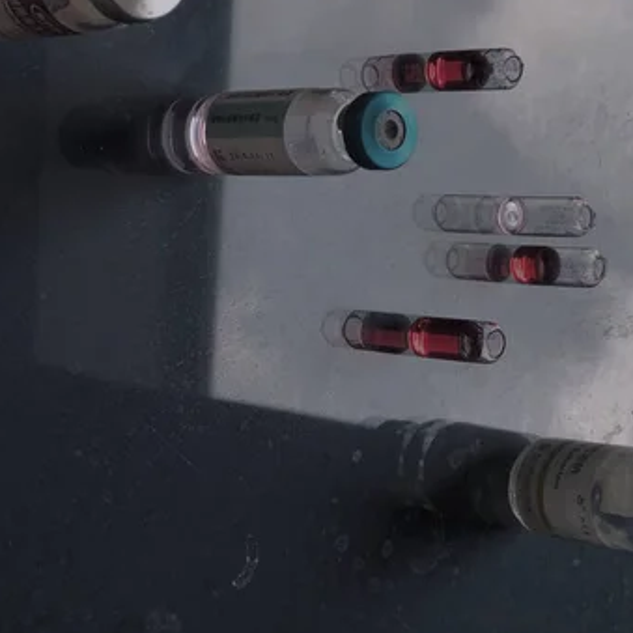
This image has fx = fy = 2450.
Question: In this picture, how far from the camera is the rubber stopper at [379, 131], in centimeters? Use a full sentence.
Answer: Measured from the camera, the rubber stopper at [379, 131] is 61.9 cm away.

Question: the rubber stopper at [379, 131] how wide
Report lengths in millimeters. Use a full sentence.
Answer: The rubber stopper at [379, 131] measures 20 mm across.

